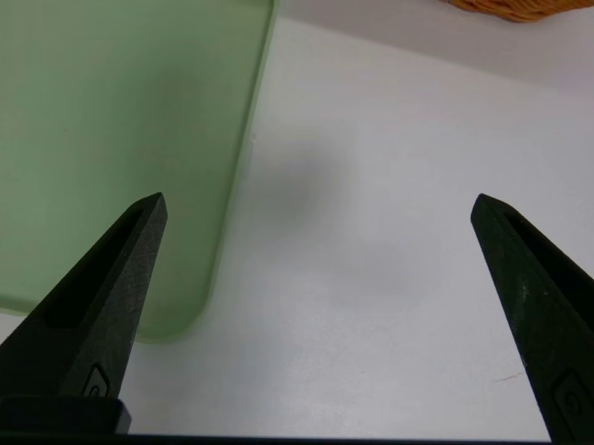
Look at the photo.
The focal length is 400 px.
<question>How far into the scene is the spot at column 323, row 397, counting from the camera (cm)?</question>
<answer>Estimated at 24.9 cm.</answer>
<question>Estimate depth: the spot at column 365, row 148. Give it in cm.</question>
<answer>Somewhere near 26.8 cm.</answer>
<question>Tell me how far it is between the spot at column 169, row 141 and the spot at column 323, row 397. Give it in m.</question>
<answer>It comes to 0.188 m.</answer>
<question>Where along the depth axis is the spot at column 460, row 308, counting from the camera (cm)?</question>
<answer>About 26.3 cm from the camera.</answer>
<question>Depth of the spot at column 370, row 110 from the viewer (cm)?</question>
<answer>It's about 27.1 cm away.</answer>
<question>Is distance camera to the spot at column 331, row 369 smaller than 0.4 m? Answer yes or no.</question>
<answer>yes</answer>
